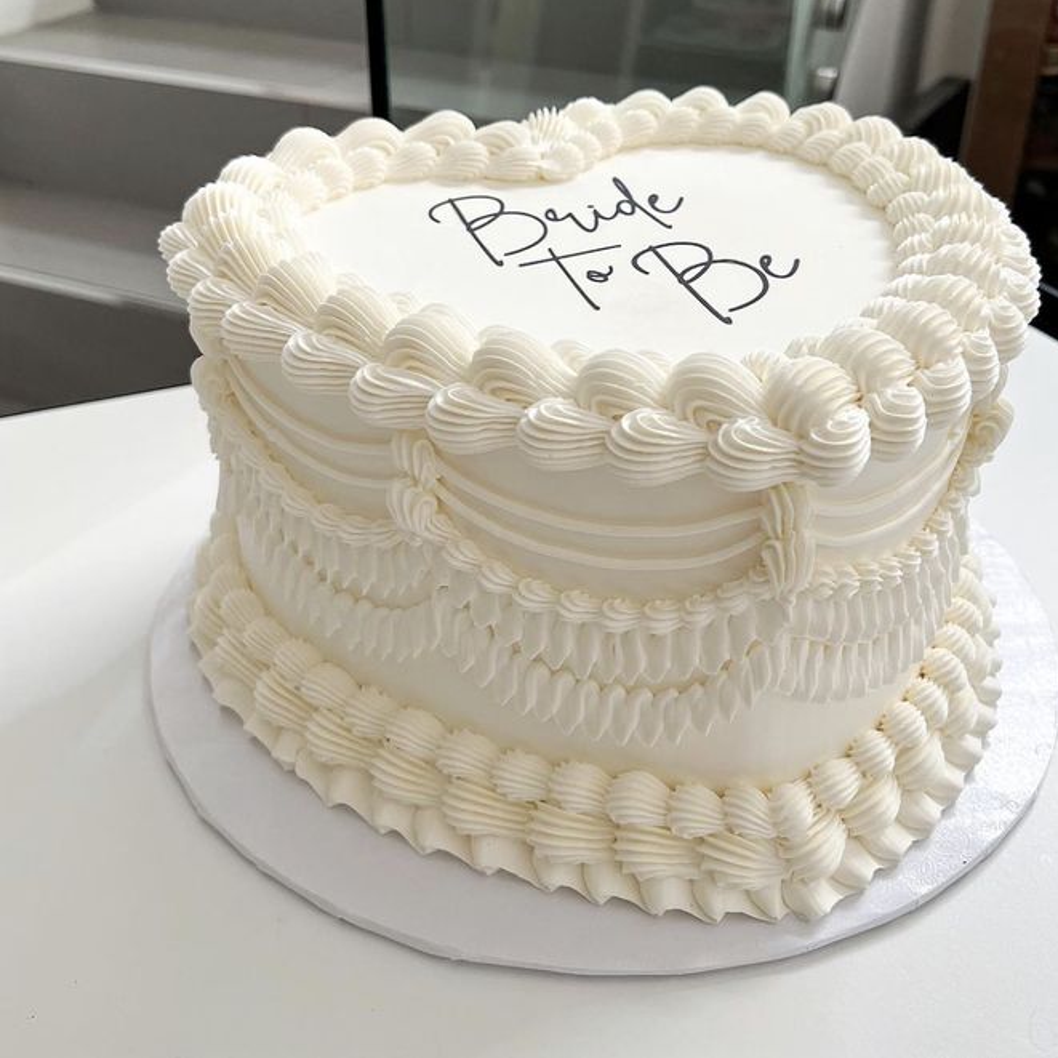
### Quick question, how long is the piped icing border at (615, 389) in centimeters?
About 20.9cm.

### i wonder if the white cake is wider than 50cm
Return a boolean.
False

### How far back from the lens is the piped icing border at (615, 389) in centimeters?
About 46.6cm.

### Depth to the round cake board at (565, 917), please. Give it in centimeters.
About 50.5cm.

